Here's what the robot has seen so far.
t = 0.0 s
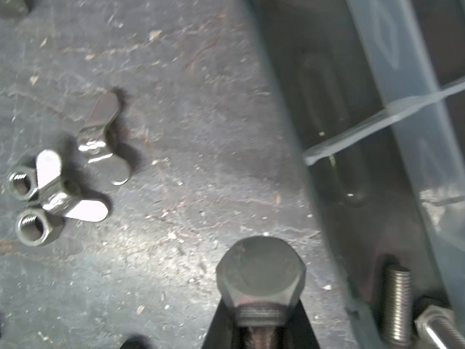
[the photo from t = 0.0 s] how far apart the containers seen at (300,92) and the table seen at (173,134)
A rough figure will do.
88 mm

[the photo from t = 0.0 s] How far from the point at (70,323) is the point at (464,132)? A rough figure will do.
294 mm

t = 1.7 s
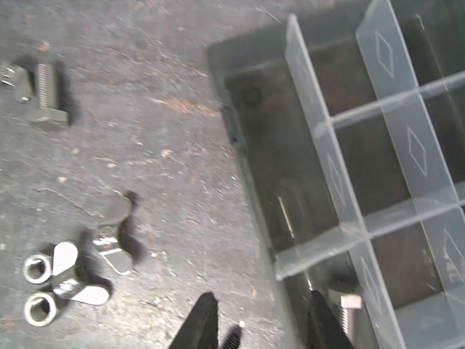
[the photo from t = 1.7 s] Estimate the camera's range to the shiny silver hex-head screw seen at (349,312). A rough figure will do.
199 mm

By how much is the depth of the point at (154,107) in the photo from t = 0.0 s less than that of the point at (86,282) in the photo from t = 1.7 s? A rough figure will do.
45 mm

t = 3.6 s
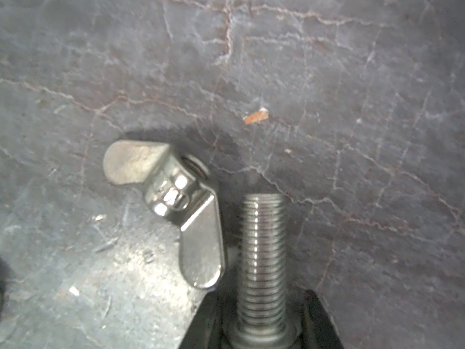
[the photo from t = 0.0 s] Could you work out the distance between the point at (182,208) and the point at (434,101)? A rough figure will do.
155 mm

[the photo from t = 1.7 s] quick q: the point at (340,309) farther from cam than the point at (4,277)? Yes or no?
no

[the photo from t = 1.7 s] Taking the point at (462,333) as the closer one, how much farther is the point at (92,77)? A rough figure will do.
91 mm

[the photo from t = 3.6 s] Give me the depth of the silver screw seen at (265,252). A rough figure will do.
84 mm

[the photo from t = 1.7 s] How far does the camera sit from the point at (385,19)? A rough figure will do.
177 mm

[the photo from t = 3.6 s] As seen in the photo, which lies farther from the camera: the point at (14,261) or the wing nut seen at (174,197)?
the point at (14,261)

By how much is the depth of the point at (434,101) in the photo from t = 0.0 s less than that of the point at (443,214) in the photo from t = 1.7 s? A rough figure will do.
71 mm

